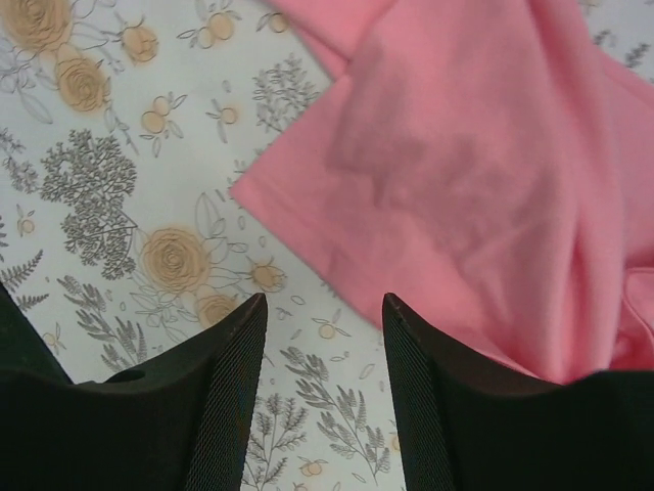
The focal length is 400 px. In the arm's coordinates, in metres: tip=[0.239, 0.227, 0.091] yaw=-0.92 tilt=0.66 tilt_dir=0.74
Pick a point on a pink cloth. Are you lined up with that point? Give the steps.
Pink cloth: pixel (468, 174)
Spot straight below the gripper: (335, 255)
Error right in the image: about 0.069 m
Error up in the image: about 0.046 m
Image right, in the arm's axes = (cos(yaw), sin(yaw)) = (cos(-0.92), sin(-0.92)) = (0.606, -0.796)
Image up, in the arm's axes = (-sin(yaw), cos(yaw)) = (0.796, 0.606)
Move = error right * image right + error up * image up = 0.069 * (0.606, -0.796) + 0.046 * (0.796, 0.606) = (0.078, -0.027) m
Target = tip + move = (0.239, 0.227) + (0.078, -0.027) = (0.317, 0.200) m
Length of the move = sqrt(0.078^2 + (-0.027)^2) = 0.083 m
Lined up (within 0.02 m)? 0.083 >= 0.02, so no
